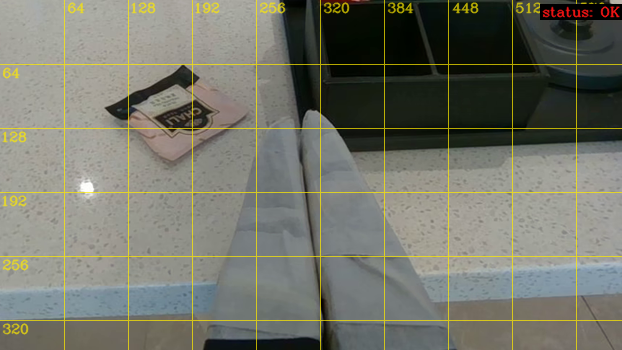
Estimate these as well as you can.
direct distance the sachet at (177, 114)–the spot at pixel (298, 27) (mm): 161
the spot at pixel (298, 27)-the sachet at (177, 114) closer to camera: sachet at (177, 114)
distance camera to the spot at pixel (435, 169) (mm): 354
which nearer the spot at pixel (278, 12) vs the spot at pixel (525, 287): spot at pixel (525, 287)
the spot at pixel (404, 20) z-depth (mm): 357
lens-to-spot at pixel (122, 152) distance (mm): 355
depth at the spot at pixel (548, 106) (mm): 400
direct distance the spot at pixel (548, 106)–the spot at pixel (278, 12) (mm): 271
